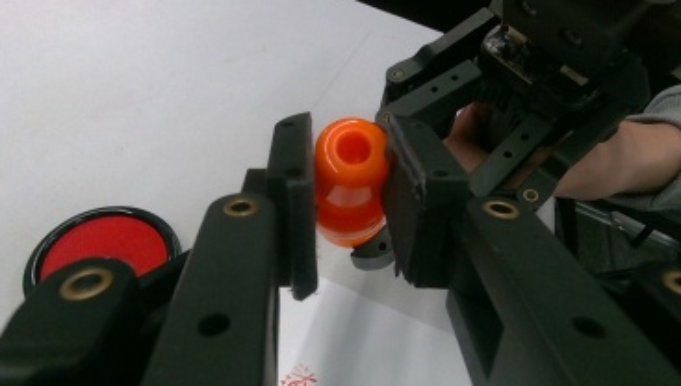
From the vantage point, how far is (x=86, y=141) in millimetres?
246

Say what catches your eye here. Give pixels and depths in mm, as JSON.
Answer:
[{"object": "orange stamp", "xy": [349, 188], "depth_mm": 98}]

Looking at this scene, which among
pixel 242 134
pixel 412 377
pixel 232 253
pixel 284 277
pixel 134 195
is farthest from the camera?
pixel 242 134

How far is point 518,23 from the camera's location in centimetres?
15.1

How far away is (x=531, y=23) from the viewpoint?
145mm

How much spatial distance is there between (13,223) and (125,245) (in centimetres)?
6.5

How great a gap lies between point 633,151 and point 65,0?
0.431 meters

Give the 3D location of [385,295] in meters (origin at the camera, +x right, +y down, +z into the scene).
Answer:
(0.025, 0.058, 0.230)

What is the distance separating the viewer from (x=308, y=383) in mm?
190

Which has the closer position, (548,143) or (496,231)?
(496,231)

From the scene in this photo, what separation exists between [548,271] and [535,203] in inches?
3.86

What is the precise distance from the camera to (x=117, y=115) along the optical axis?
0.876ft

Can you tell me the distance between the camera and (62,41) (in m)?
0.301

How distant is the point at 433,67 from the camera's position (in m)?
0.178

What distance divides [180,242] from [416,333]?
0.138 meters

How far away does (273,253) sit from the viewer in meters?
0.064

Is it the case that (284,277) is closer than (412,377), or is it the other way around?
(284,277)

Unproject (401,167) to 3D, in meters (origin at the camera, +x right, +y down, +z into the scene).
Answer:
(0.013, -0.005, 0.089)
